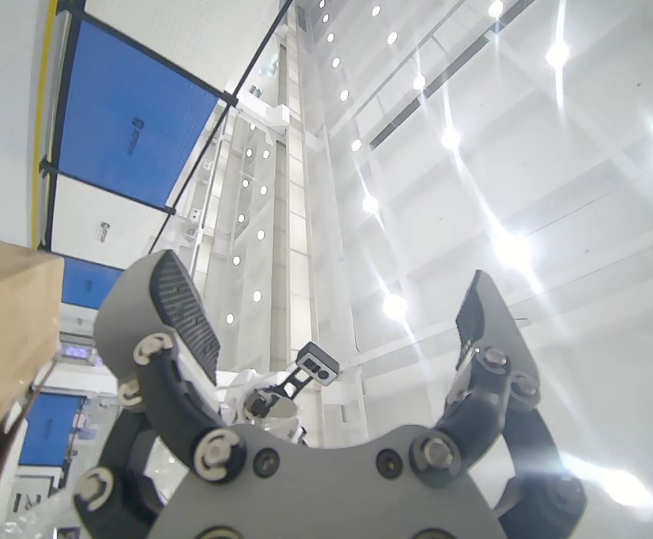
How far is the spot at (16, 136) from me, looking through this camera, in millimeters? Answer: Around 1806 millimeters
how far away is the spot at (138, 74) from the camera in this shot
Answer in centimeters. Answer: Around 195.0 centimeters
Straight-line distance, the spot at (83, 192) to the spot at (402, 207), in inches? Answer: Around 253.8 inches
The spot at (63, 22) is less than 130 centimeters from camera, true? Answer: No
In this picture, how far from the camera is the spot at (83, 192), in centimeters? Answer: Around 276.9 centimeters
